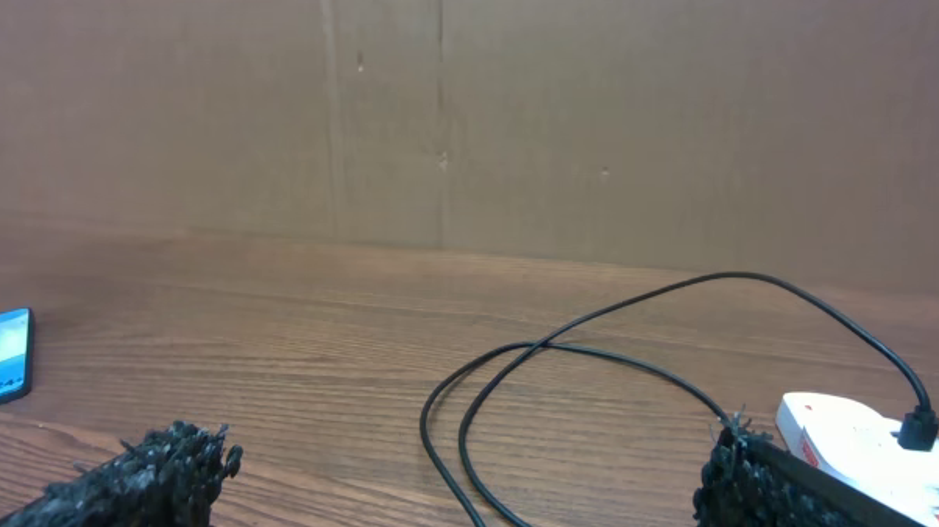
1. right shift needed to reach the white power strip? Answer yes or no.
yes
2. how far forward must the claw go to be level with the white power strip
About 15.1 centimeters.
